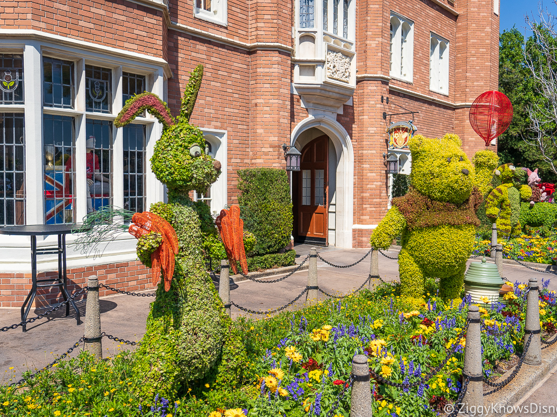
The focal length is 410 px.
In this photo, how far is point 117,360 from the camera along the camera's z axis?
14.0 ft

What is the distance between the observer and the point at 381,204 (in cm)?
1322

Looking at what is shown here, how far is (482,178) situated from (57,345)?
20.5ft

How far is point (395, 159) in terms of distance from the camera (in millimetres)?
12954

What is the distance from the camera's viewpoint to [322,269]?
9984mm

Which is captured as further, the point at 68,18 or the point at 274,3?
the point at 274,3

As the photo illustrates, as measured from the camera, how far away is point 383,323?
15.9ft

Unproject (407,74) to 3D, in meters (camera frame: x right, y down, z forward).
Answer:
(4.69, -4.88, 14.91)

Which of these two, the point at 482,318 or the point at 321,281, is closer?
the point at 482,318

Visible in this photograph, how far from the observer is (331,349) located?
417 cm

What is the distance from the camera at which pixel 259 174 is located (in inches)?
385

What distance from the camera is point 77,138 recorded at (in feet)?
23.3

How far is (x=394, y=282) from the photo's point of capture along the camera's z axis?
7666mm

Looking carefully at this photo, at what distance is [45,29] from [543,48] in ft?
58.0

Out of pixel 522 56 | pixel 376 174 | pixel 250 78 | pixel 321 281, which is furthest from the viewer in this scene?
pixel 522 56

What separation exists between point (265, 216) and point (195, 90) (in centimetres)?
621

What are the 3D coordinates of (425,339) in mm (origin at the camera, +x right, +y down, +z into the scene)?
(1630, 1453, 4541)

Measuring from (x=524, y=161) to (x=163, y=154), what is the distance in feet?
82.9

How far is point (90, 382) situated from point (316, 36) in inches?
389

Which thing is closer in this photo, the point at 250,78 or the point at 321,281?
the point at 321,281

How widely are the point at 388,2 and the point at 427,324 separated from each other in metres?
12.0

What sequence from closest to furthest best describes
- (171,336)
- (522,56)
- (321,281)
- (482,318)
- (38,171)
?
(171,336), (482,318), (38,171), (321,281), (522,56)

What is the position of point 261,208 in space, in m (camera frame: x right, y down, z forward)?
(-0.40, -0.01, 9.70)
